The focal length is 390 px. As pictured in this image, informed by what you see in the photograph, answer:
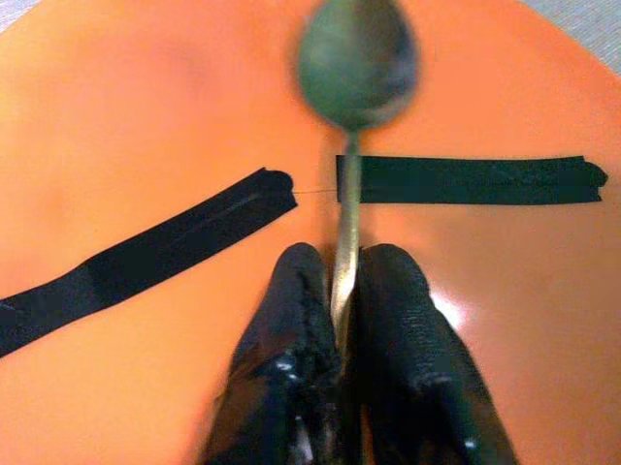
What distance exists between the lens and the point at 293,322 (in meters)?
0.066

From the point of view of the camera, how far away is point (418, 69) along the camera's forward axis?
0.125 m

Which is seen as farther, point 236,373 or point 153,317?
point 153,317

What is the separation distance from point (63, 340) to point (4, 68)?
0.091 metres

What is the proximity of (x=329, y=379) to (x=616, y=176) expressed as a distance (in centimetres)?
11.0

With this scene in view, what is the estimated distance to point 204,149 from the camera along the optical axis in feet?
0.394

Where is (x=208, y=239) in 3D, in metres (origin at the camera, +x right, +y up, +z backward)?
(-0.029, -0.003, -0.109)

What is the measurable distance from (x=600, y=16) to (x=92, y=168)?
0.194 metres

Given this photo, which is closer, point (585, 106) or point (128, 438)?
point (128, 438)

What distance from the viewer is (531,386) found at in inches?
3.60

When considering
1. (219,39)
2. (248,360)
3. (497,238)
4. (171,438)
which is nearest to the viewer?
(248,360)

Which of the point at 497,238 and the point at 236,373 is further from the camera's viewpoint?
the point at 497,238

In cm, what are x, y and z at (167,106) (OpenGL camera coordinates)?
(-4.6, 4.0, -12.5)

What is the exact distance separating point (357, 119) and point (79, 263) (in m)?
0.090

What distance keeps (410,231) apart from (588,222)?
52 mm

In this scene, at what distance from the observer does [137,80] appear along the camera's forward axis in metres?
0.128

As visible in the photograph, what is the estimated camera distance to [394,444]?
0.061 metres

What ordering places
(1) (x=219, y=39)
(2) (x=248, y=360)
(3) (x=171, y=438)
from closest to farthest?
(2) (x=248, y=360), (3) (x=171, y=438), (1) (x=219, y=39)

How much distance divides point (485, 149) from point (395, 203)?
3.5cm

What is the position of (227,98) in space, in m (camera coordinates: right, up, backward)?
(-0.027, 0.042, -0.125)

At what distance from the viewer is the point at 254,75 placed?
12.7 cm

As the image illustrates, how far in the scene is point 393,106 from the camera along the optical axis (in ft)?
0.397

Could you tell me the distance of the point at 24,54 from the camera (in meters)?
0.128
